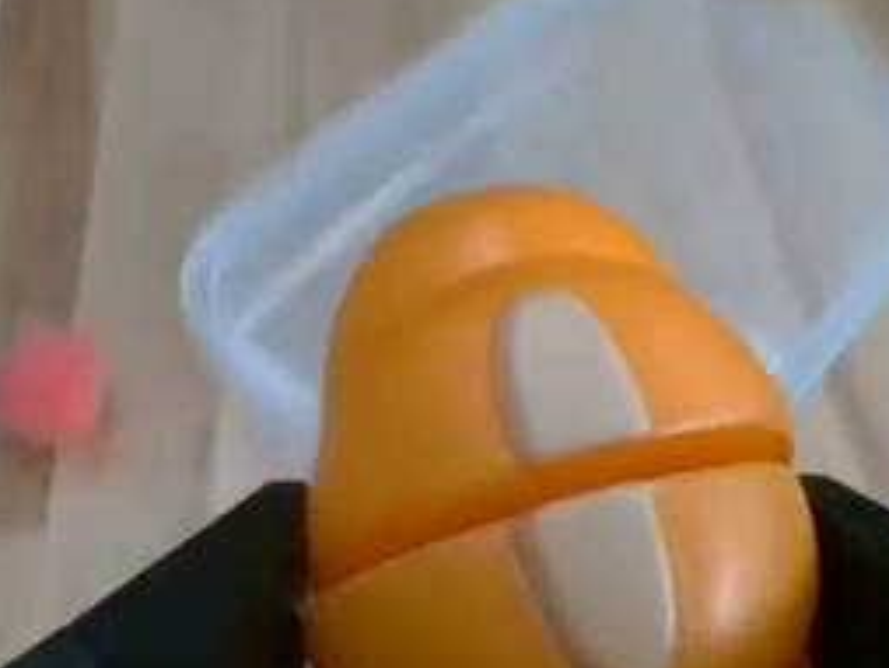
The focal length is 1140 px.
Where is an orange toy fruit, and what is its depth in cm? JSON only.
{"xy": [558, 522], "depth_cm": 8.0}
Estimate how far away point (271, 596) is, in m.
0.09
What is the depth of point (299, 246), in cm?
26.9
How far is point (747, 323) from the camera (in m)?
0.35
